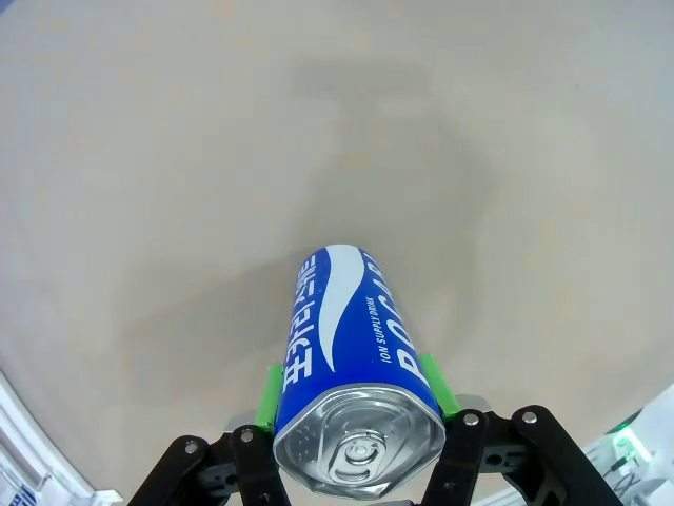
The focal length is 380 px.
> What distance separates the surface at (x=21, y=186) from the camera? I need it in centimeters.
20.2
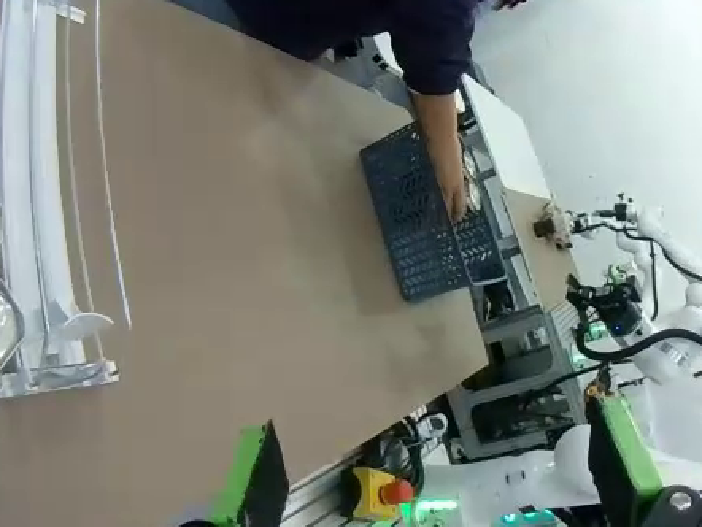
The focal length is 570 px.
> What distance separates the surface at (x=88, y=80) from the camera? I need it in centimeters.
52.4
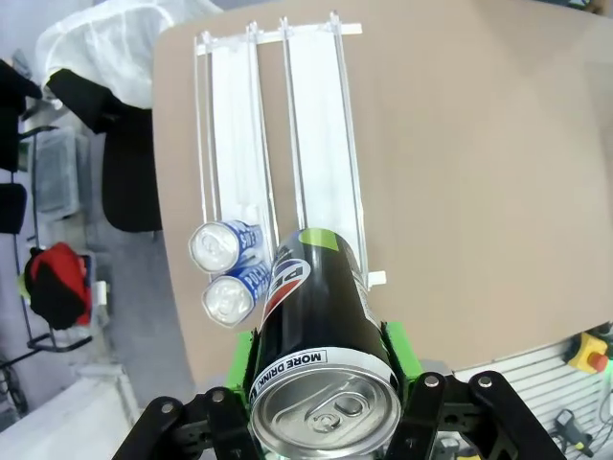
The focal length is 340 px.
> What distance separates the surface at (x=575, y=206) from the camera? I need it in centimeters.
44.9
